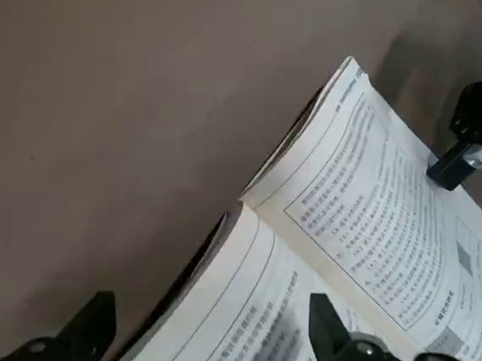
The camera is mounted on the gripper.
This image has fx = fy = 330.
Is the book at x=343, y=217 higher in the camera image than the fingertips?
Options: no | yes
yes

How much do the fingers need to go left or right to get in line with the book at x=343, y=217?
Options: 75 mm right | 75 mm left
75 mm right

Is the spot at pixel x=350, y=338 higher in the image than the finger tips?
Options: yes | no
no

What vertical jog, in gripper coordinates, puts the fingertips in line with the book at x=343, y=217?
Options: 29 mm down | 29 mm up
29 mm up

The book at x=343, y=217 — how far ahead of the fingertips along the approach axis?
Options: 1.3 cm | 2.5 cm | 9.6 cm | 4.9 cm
4.9 cm

